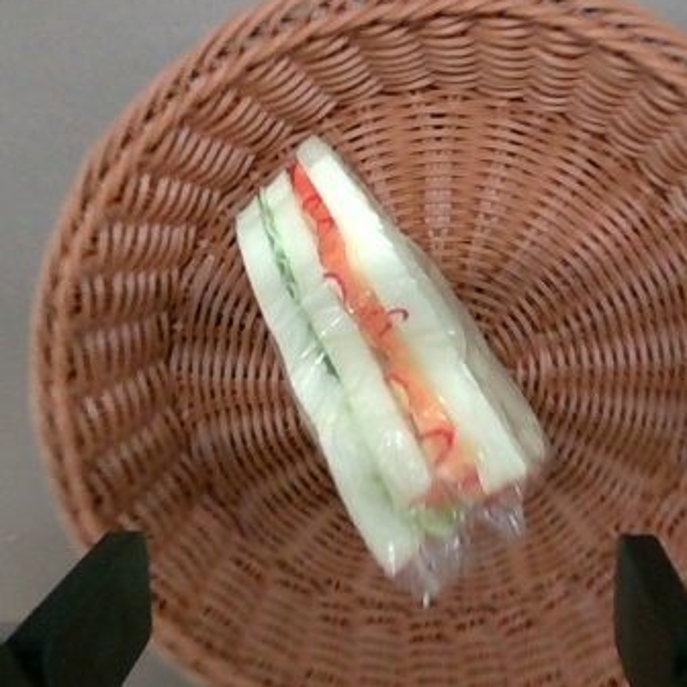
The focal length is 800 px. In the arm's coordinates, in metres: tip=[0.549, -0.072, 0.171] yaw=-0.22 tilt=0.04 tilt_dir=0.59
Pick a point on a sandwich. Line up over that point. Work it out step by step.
Sandwich: at (379, 362)
Where the gripper would land: (395, 467)
Gap right in the picture: about -0.004 m
Gap up in the picture: about 0.024 m
Picture right, in the arm's axes = (cos(yaw), sin(yaw)) = (cos(-0.22), sin(-0.22)) = (0.976, -0.218)
Picture up, in the arm's axes = (-sin(yaw), cos(yaw)) = (0.218, 0.976)
Move = gap right * picture right + gap up * picture up = -0.004 * (0.976, -0.218) + 0.024 * (0.218, 0.976) = (0.001, 0.024) m
Target = tip + move = (0.549, -0.072) + (0.001, 0.024) = (0.550, -0.048) m
Distance to move = sqrt(0.001^2 + 0.024^2) = 0.024 m
Lined up already (within 0.02 m)? 0.024 >= 0.02, so no
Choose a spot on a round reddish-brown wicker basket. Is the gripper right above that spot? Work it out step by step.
Round reddish-brown wicker basket: at (685, 201)
Where the gripper would land: (395, 467)
Gap right in the picture: about 0.110 m
Gap up in the picture: about 0.067 m
Picture right, in the arm's axes = (cos(yaw), sin(yaw)) = (cos(-0.22), sin(-0.22)) = (0.976, -0.218)
Picture up, in the arm's axes = (-sin(yaw), cos(yaw)) = (0.218, 0.976)
Move = gap right * picture right + gap up * picture up = 0.110 * (0.976, -0.218) + 0.067 * (0.218, 0.976) = (0.122, 0.041) m
Target = tip + move = (0.549, -0.072) + (0.122, 0.041) = (0.671, -0.031) m
Distance to move = sqrt(0.122^2 + 0.041^2) = 0.129 m
Lined up (within 0.02 m)? 0.129 >= 0.02, so no
